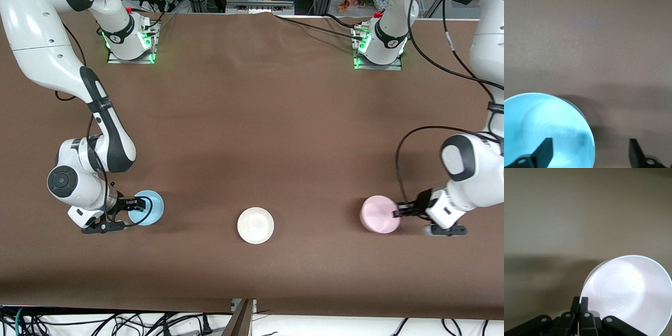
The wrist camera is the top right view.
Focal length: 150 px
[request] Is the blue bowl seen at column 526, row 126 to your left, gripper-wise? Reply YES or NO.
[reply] YES
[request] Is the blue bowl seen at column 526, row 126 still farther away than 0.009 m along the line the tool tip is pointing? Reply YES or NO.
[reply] YES
